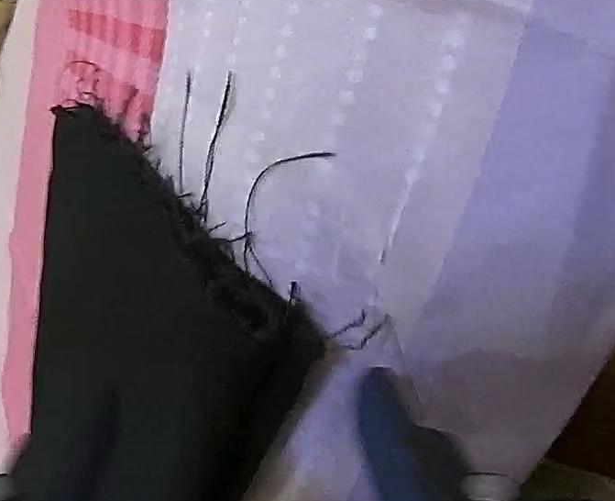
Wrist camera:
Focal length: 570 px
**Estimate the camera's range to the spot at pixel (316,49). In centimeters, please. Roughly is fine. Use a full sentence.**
The camera is separated from the spot at pixel (316,49) by 13 cm.

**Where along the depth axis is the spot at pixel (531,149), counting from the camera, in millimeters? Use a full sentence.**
Measured from the camera, the spot at pixel (531,149) is 116 mm away.

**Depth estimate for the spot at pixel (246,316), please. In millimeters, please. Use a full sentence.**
In camera coordinates, the spot at pixel (246,316) has a depth of 145 mm.

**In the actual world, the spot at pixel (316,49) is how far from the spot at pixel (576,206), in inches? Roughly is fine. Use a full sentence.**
The 3D distance between the spot at pixel (316,49) and the spot at pixel (576,206) comes to 3 in.

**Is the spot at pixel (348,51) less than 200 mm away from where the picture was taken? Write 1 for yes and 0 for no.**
1

